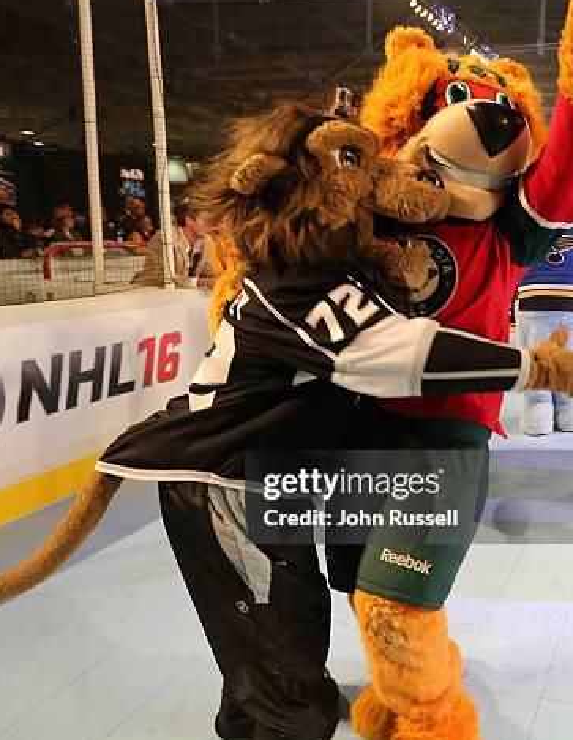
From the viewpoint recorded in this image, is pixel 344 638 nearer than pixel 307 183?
No

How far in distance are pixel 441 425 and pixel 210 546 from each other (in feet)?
1.46

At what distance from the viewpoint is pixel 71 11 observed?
9.14 meters

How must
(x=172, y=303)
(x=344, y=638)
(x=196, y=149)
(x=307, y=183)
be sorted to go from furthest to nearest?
(x=196, y=149), (x=172, y=303), (x=344, y=638), (x=307, y=183)

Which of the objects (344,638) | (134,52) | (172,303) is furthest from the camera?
(134,52)

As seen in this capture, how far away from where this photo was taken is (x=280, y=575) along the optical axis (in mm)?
1280

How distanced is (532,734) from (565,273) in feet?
8.50

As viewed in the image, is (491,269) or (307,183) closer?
(307,183)

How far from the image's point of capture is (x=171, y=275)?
3592mm

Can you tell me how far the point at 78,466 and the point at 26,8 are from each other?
888 cm

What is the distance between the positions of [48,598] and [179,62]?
39.6 feet

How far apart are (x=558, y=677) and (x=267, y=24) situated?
11272mm

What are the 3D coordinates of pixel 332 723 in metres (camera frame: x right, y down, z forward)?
(0.08, 0.59, 1.32)

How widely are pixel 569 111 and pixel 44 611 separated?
1.82 metres

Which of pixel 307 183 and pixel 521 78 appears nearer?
pixel 307 183

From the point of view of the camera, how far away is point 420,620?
51.5 inches

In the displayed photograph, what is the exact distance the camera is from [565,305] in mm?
3784

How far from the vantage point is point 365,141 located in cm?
122

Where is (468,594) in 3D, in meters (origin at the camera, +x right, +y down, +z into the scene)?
(0.53, 0.65, 2.29)

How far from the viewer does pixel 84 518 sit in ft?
4.60

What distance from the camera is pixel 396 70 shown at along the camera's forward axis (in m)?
1.53

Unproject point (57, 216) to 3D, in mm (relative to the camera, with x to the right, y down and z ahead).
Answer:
(-2804, -1876, 9287)

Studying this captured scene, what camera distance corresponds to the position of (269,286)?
1.17 metres
